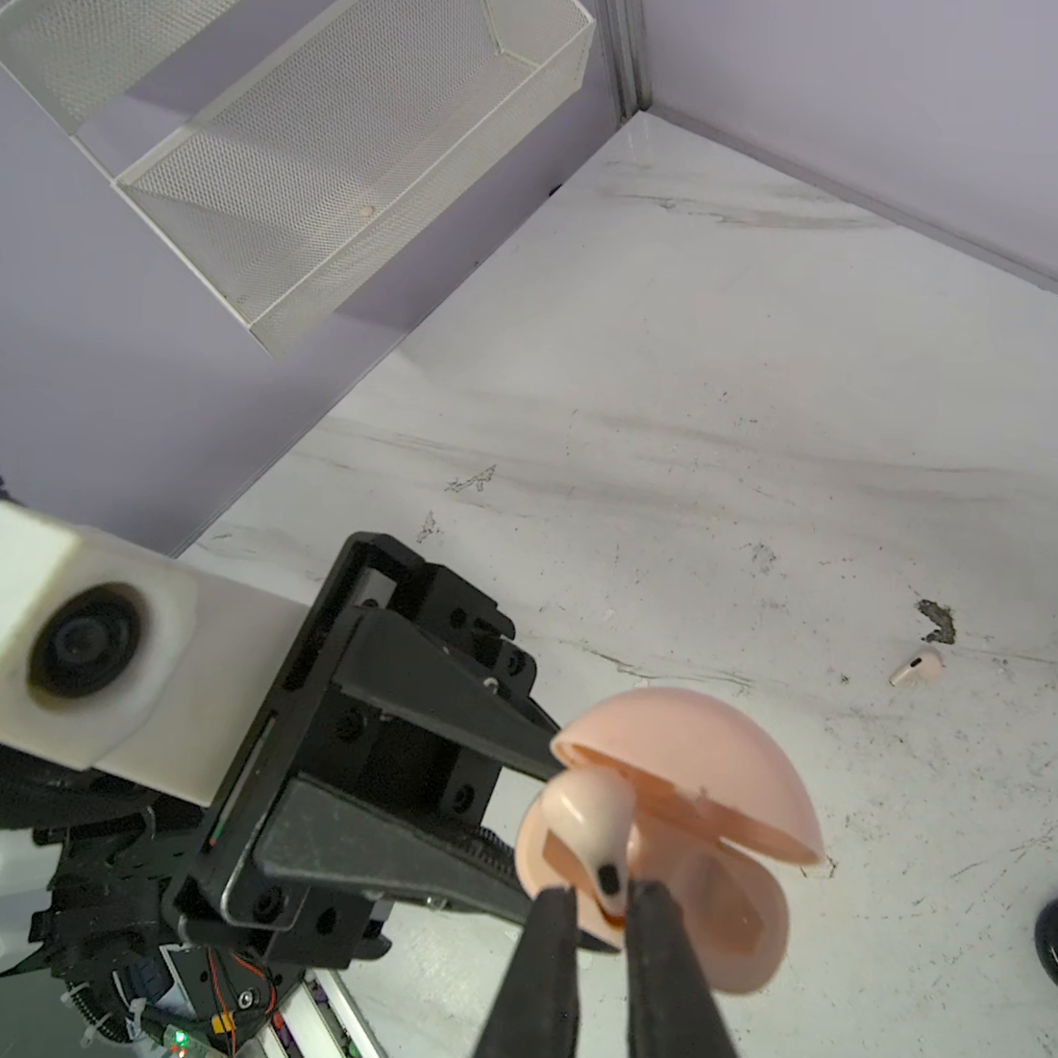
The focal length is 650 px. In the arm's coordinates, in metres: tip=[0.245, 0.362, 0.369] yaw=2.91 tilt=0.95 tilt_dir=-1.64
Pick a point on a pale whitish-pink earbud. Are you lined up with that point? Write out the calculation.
Pale whitish-pink earbud: at (588, 799)
Spot straight below the gripper: (716, 912)
Gap right in the picture ≈ -0.003 m
Gap up in the picture ≈ 0.016 m
Picture right, in the arm's axes = (cos(yaw), sin(yaw)) = (cos(2.91), sin(2.91)) = (-0.973, 0.230)
Picture up, in the arm's axes = (-sin(yaw), cos(yaw)) = (-0.230, -0.973)
Move = gap right · picture right + gap up · picture up = -0.003 · (-0.973, 0.230) + 0.016 · (-0.230, -0.973) = (-0.001, -0.016) m
Goal = tip + move = (0.245, 0.362) + (-0.001, -0.016) = (0.244, 0.346) m
Length of the move = √((-0.001)² + (-0.016)²) = 0.016 m
Lined up (within 0.02 m)? 0.016 < 0.02, so yes
